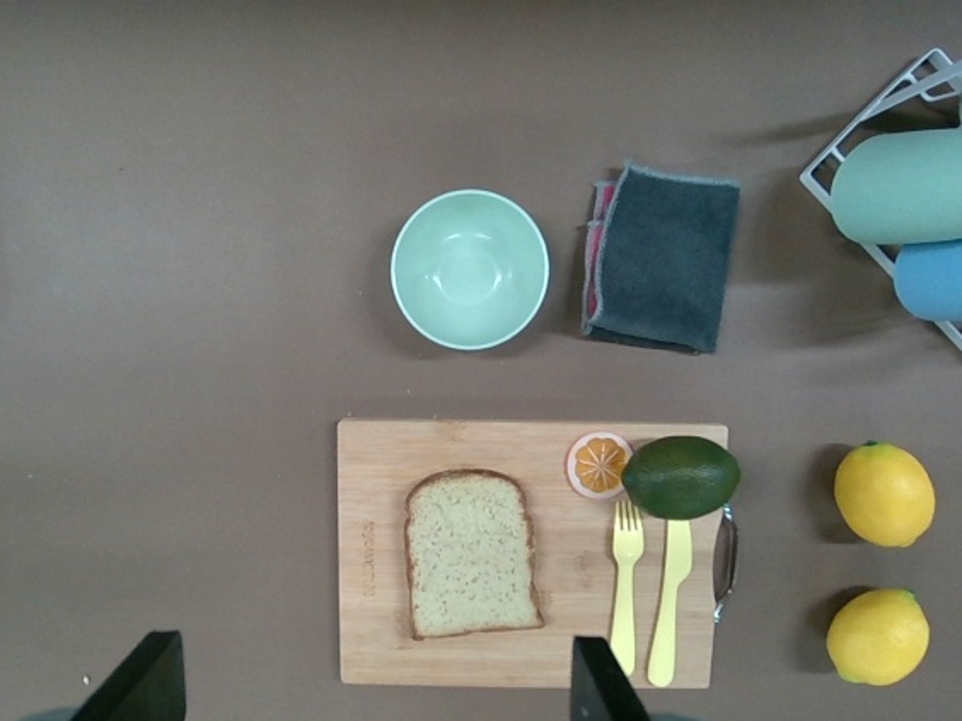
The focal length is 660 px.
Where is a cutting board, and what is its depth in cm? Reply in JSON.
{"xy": [386, 455], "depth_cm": 56.5}
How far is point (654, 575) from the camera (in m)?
0.570
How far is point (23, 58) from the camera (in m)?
0.545
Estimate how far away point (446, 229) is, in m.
0.529
